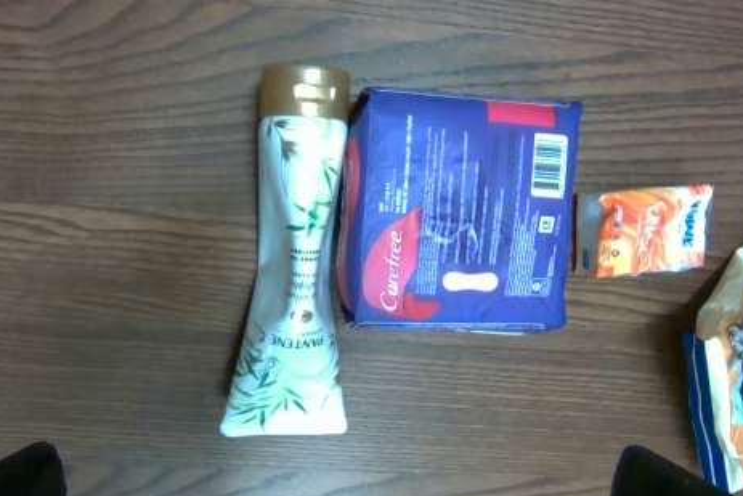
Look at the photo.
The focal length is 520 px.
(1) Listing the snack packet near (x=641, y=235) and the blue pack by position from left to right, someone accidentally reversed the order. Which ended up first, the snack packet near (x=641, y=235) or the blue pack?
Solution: the snack packet
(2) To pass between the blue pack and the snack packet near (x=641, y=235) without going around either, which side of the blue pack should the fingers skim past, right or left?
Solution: right
